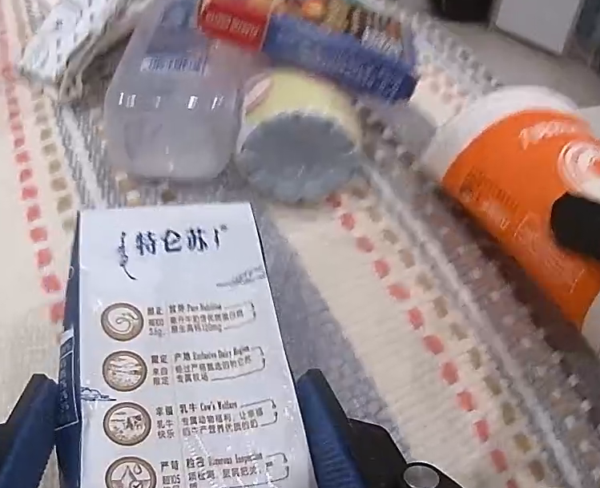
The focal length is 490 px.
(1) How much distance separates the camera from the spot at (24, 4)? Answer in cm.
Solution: About 30.0cm from the camera.
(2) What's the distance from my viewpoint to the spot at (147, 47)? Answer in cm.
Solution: I'd estimate 19.5cm.
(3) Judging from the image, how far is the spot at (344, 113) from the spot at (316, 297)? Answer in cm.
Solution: approx 7.1cm
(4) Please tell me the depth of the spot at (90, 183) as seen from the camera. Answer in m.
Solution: It's about 0.201m away.
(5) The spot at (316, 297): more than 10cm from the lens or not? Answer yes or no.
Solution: yes
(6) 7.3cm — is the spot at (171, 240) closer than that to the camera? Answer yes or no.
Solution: no
